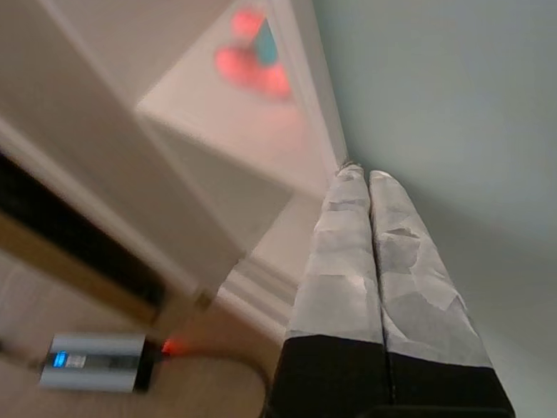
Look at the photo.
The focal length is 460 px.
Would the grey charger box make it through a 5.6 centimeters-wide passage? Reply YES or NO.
NO
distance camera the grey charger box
Approximately 96.3 centimeters.
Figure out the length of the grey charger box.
I'd say 24.1 centimeters.
